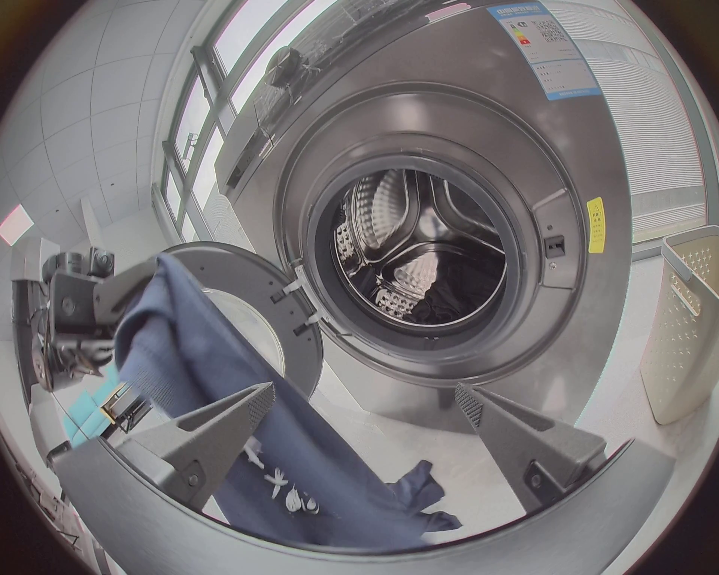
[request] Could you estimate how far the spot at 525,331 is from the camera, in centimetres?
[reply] I'd say 19.9 cm.
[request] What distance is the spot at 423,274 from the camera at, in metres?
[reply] The camera is 0.544 m from the spot at 423,274.
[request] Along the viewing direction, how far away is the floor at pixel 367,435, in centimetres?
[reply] I'd estimate 50.6 cm.
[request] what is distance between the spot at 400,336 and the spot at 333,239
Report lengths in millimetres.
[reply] Around 228 mm, point to point.
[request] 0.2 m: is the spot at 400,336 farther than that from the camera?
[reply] yes
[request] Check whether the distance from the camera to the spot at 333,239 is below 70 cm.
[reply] yes
